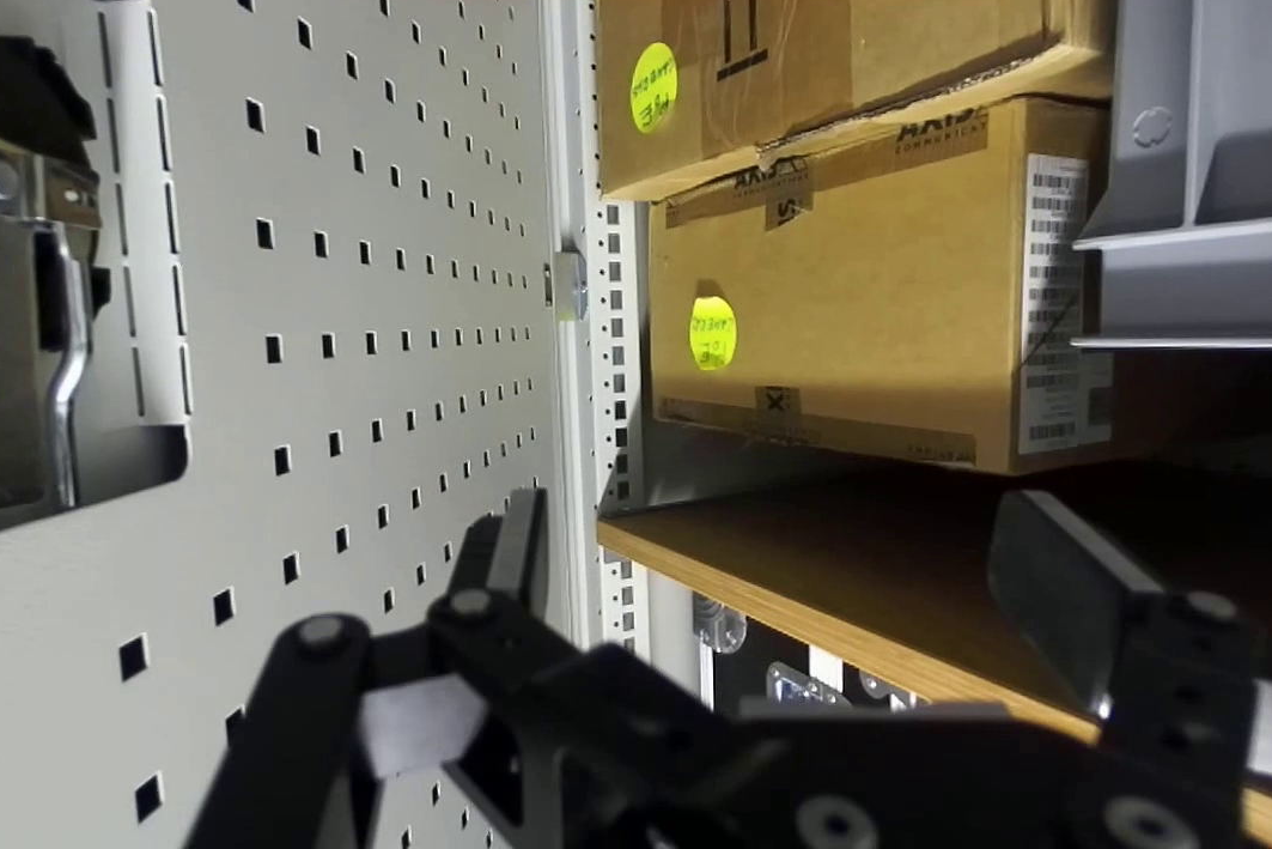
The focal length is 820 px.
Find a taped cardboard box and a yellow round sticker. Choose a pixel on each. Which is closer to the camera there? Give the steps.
Taped cardboard box: pixel (753, 74), depth ≈ 51.2 cm
Yellow round sticker: pixel (651, 96), depth ≈ 61.4 cm
Depths: 51.2 < 61.4
Closer: taped cardboard box
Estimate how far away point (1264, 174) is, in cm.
28.8
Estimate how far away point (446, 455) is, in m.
0.439
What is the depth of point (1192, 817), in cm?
7.1
